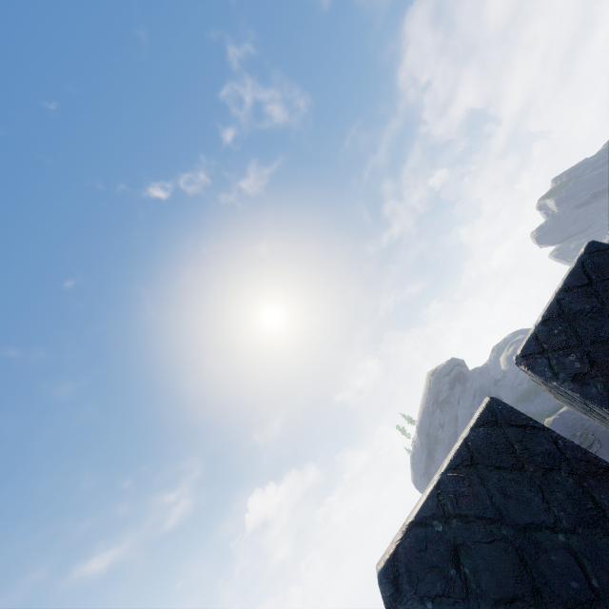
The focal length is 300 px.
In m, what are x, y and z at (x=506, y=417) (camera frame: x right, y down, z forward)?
(1.26, 0.70, 1.89)

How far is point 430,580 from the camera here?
1.26 m

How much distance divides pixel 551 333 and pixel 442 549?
2.32 m

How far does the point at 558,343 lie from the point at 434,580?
240 centimetres

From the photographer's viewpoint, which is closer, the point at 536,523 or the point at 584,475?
the point at 536,523

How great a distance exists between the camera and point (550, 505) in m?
1.50

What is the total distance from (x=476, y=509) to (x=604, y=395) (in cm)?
192

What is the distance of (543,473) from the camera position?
1.62 metres

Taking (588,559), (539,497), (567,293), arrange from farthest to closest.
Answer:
(567,293) > (539,497) > (588,559)

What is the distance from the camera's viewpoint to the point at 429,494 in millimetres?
1545

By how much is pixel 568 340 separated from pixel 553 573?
2.08m

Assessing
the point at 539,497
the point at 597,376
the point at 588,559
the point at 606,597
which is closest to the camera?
the point at 606,597

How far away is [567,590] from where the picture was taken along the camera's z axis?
125 centimetres

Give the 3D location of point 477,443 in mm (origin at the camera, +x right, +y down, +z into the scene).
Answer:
(993, 801, 1750)

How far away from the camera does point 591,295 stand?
271cm

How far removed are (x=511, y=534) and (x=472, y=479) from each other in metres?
0.25

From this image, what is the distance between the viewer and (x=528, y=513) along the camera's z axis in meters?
1.47

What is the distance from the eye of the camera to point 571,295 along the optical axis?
9.12 ft

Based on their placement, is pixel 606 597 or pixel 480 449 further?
pixel 480 449

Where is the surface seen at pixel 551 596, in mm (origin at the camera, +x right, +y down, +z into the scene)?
(1000, 1181, 1233)

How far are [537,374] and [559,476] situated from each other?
1.40 m

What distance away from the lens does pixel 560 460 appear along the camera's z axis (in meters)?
1.69

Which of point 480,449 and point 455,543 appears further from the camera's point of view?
point 480,449
